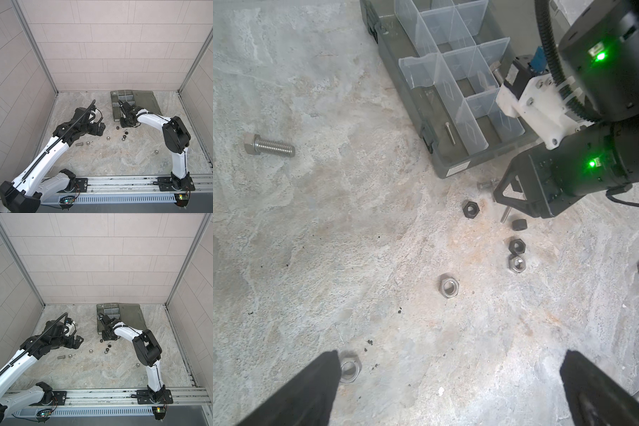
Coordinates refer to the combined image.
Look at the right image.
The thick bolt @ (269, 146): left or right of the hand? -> Left.
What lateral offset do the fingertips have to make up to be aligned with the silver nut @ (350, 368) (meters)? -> Left: 0.113 m.
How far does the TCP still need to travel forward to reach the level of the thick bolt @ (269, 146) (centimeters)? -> About 24.3 cm.
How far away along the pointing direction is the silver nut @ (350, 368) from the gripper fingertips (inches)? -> About 4.5 in.
